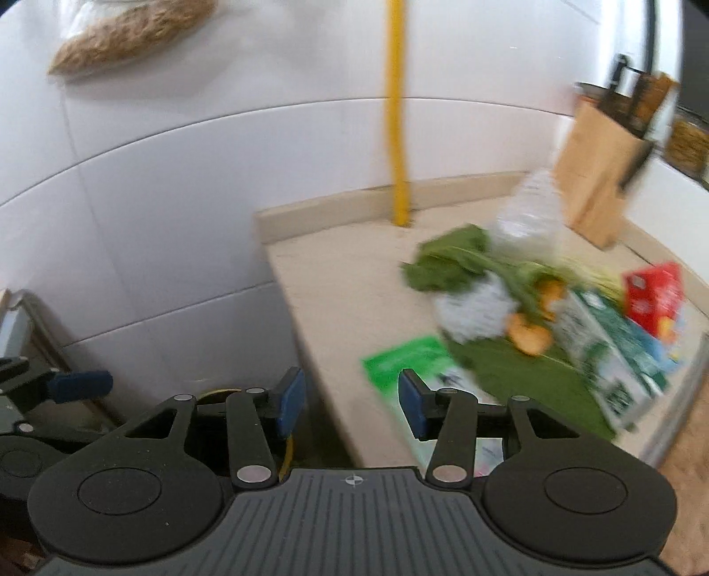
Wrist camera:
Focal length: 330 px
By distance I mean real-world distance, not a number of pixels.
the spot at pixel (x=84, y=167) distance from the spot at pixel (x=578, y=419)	570 millimeters
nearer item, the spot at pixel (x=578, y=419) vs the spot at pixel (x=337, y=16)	the spot at pixel (x=578, y=419)
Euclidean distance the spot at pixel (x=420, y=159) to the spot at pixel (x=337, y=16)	246 millimeters
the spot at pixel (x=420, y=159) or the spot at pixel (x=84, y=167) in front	the spot at pixel (x=84, y=167)
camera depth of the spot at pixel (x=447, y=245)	327 millimeters
